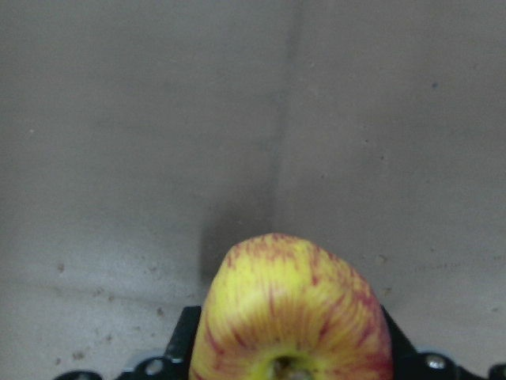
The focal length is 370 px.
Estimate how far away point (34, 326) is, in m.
0.155
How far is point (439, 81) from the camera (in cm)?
15.1
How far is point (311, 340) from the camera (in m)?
0.105
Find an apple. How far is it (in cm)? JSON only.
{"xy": [290, 313], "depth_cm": 10.5}
